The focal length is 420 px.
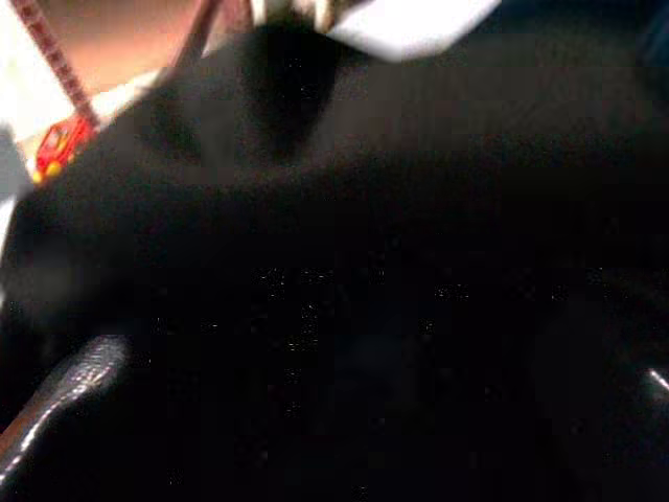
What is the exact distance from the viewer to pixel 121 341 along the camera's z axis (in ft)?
0.219

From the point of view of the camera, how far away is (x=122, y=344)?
0.066 metres

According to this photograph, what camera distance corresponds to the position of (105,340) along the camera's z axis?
0.067 m

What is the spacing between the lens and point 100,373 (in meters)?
0.063

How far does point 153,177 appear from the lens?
6.6cm

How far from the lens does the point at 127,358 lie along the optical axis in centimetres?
6.5

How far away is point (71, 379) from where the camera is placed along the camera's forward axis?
2.44 inches
